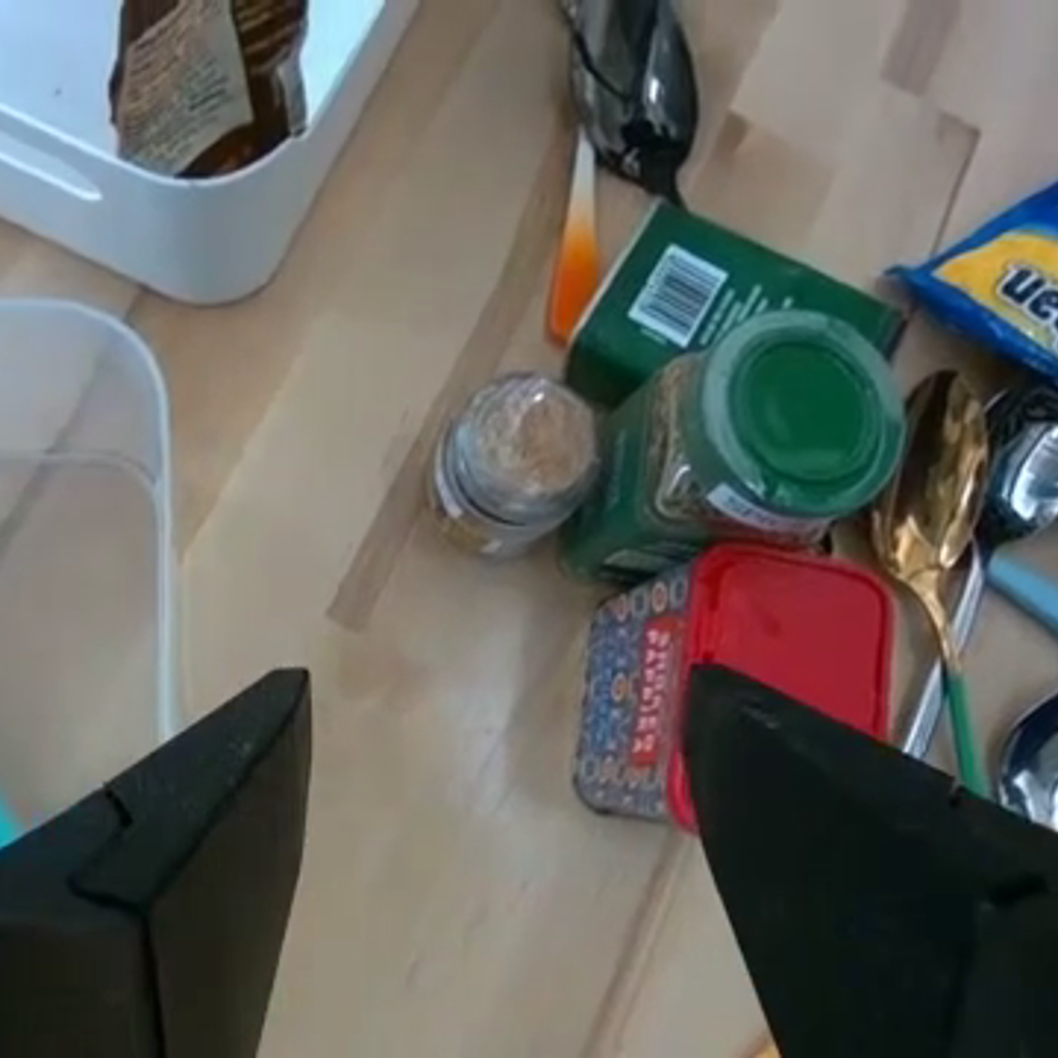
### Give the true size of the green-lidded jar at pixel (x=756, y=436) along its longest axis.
6.7 centimeters.

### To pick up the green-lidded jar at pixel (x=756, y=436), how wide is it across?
4.0 centimeters.

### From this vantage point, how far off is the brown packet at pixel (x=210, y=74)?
23.2 centimeters.

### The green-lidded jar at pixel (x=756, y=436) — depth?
18.9 centimeters.

